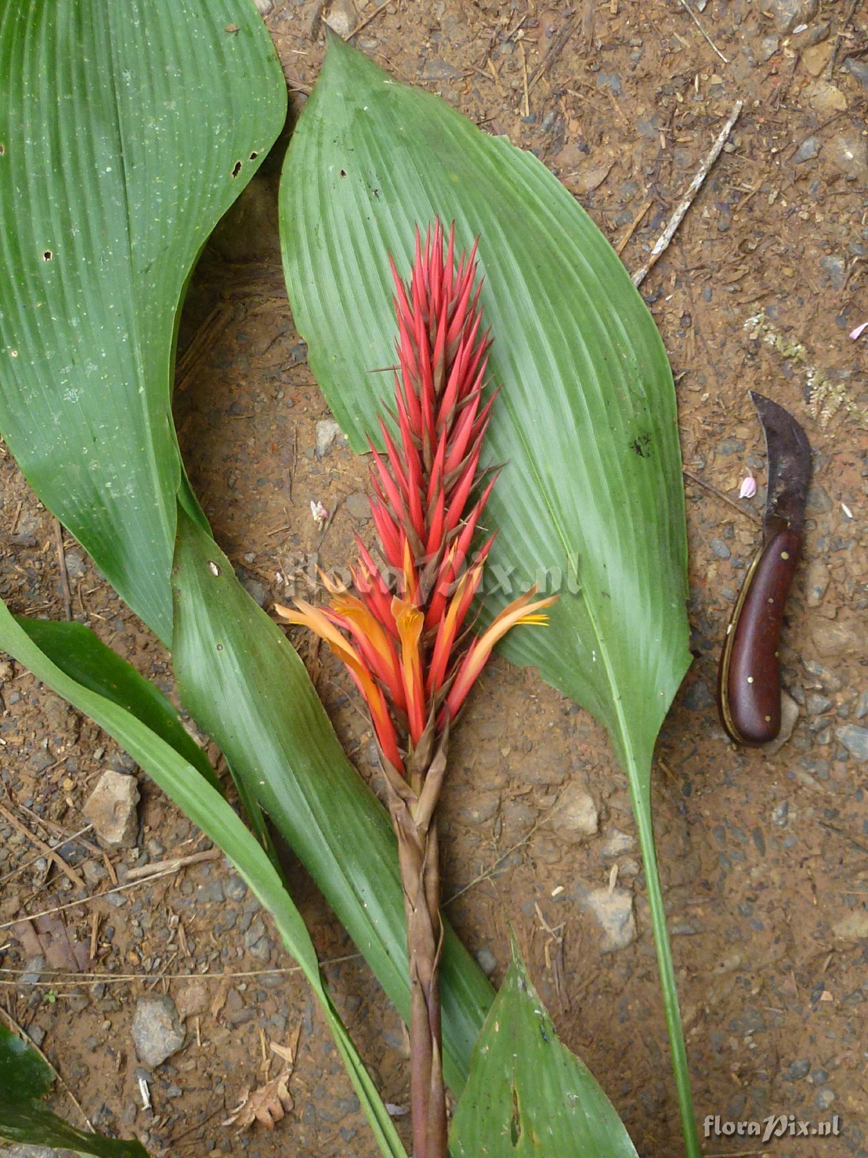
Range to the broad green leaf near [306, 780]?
Approximately 0.608 metres.
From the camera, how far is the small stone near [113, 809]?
Approximately 0.647 metres.
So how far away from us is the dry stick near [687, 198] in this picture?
Approximately 0.665 metres.
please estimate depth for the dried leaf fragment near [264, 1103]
Approximately 0.631 metres.
